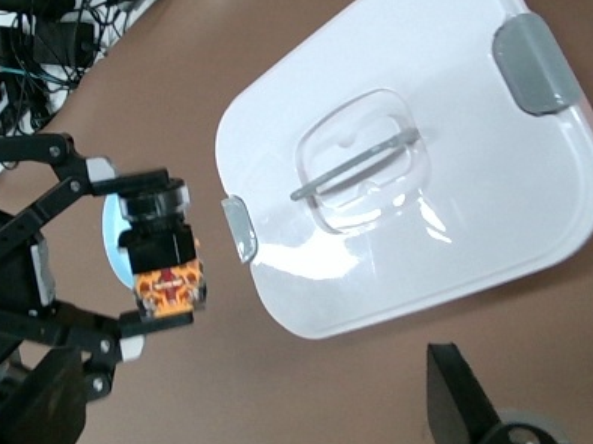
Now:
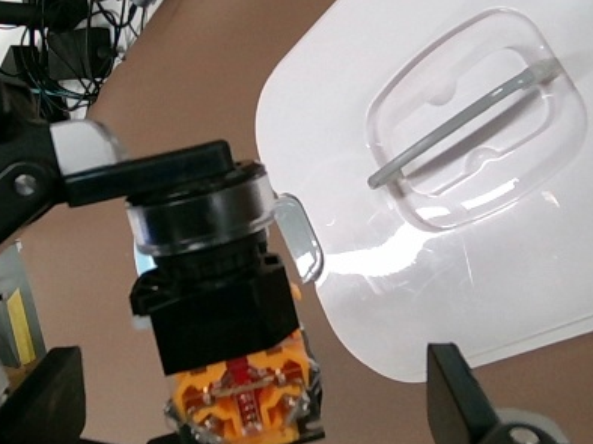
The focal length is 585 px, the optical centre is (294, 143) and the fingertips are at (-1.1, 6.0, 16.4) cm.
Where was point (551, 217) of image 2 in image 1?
[405, 233]
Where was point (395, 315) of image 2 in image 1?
[303, 290]
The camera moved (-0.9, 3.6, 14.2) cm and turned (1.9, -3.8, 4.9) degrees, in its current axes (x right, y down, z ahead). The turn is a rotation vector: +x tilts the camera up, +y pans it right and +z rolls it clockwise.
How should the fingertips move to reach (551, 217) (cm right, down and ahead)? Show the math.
Match in image 1: (405, 233)
Lens distortion: small
Corrected for the turn = (405, 233) rotated by (-1.9, 3.8, -4.9) degrees = (455, 243)
Disparity in x = 455 − 551 = -96 px
Pixels from centre = 455 − 294 = 161 px
Depth = (focal length × move right − pixels from centre × move ahead) ÷ disparity = (585 × (-0.9) − 161 × 14.2) ÷ (-96) = (-526.5 − 2286.2) ÷ (-96) = -2812.7 ÷ (-96) = 29.3 cm
Right of the camera = (x − centre x) × depth ÷ focal length = (551 − 294) × 29.3 ÷ 585 = 12.9 cm
Down from the camera = (y − centre y) × depth ÷ focal length = (217 − 143) × 29.3 ÷ 585 = 3.7 cm
From the fingertips = (right, down, depth) − fingertips = (12.9, 3.7, 29.3) − (-1.1, 6.0, 16.4) = (14.0, -2.3, 12.9) cm
If I closed now, would that point be between the fingertips? no
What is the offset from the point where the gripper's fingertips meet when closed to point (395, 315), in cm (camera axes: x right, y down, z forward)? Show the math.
Match in image 1: (303, 290)
Lens distortion: small
Corrected for the turn = (303, 290) rotated by (-1.9, 3.8, -4.9) degrees = (356, 308)
Disparity in x = 356 − 395 = -39 px
Pixels from centre = 356 − 294 = 62 px
Depth = (focal length × move right − pixels from centre × move ahead) ÷ disparity = (585 × (-0.9) − 62 × 14.2) ÷ (-39) = (-526.5 − 880.4) ÷ (-39) = -1406.9 ÷ (-39) = 36.1 cm
Right of the camera = (x − centre x) × depth ÷ focal length = (395 − 294) × 36.1 ÷ 585 = 6.2 cm
Down from the camera = (y − centre y) × depth ÷ focal length = (315 − 143) × 36.1 ÷ 585 = 10.6 cm
From the fingertips = (right, down, depth) − fingertips = (6.2, 10.6, 36.1) − (-1.1, 6.0, 16.4) = (7.3, 4.6, 19.7) cm
If I closed now, would that point be between the fingertips? no
